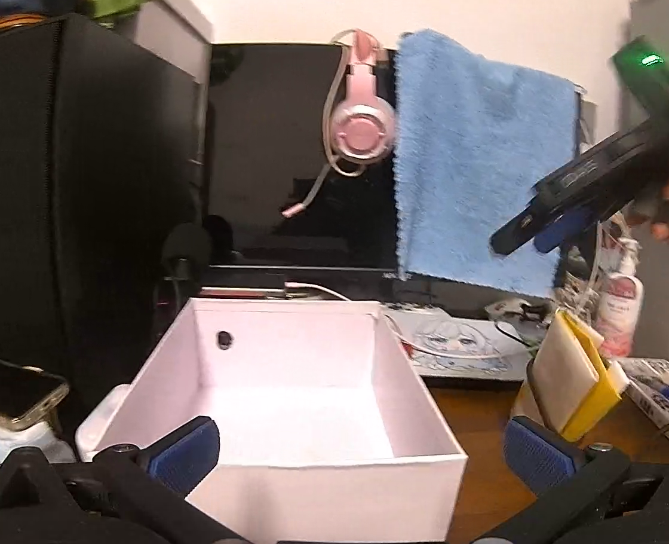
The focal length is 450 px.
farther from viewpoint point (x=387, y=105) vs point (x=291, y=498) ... Point (x=387, y=105).
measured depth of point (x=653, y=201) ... 10 inches.
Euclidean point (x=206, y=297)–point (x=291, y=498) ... 15 inches.
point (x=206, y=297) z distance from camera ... 22 inches.
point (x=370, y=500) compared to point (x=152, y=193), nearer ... Point (x=370, y=500).
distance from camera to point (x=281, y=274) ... 26 inches.
